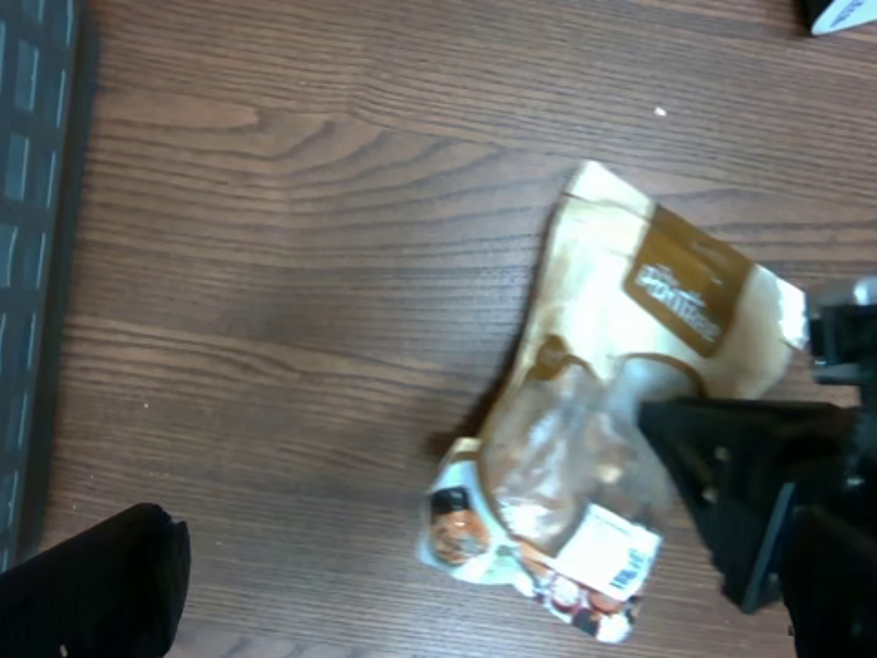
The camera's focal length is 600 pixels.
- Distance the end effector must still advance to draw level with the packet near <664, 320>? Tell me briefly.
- Roughly 229 millimetres.
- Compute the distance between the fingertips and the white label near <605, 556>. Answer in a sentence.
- The gap is 239 millimetres.
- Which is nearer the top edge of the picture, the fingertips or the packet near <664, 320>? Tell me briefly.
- The packet near <664, 320> is nearer the top of the picture than the fingertips.
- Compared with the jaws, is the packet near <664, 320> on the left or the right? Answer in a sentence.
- That's right.
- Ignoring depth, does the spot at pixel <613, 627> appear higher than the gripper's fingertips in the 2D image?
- No.
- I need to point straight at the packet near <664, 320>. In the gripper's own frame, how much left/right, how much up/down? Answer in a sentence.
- It's 109 millimetres right and 68 millimetres down in the gripper's frame.
